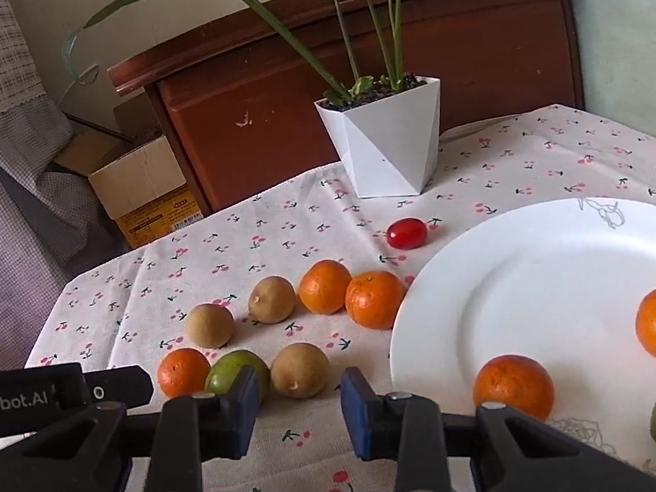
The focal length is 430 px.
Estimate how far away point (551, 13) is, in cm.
33.9
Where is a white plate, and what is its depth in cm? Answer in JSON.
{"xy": [551, 281], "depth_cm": 19.8}
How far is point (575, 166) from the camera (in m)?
0.29
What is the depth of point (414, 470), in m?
0.07
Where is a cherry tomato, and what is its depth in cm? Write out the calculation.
Pixel: (406, 234)
Edge pixels: (386, 233), (427, 233)
Size in pixels = 427 - 386 = 41 px
Physical size ~ 2.7 cm
Depth = focal length * physical size / size in pixels = 430 * 2.7 / 41 = 28.3 cm
